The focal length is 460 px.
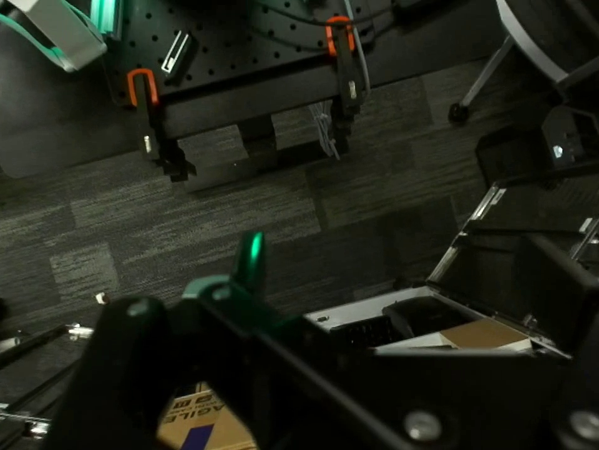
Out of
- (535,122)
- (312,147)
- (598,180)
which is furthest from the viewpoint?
(312,147)

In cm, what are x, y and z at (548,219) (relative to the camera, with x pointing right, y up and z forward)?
(62.8, 1.5, 115.1)

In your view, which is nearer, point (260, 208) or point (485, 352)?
point (485, 352)

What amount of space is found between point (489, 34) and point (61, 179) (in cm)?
168.4

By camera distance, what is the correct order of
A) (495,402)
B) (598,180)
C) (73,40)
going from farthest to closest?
(598,180) → (73,40) → (495,402)

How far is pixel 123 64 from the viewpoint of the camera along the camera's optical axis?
0.509 metres

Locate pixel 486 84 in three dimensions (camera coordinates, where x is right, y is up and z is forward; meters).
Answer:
(0.749, 0.562, 1.824)

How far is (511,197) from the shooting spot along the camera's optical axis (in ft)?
4.734

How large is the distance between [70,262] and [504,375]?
1.910 metres

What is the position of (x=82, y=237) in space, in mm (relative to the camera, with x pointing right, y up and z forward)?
(-835, -49, 1766)

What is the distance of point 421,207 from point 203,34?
1.421m

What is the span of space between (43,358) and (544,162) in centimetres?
158.3

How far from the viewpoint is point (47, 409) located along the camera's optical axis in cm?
96.5

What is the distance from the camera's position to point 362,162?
1.797 meters

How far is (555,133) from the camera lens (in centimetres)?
136.3

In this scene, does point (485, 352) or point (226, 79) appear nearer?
point (485, 352)

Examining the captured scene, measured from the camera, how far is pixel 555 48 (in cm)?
131.7

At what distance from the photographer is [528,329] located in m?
0.943

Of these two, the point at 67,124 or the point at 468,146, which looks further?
the point at 468,146

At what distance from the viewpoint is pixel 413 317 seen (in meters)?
1.324

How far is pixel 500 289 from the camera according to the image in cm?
112.9

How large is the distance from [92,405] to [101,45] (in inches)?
19.09

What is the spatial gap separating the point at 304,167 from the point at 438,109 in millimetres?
580
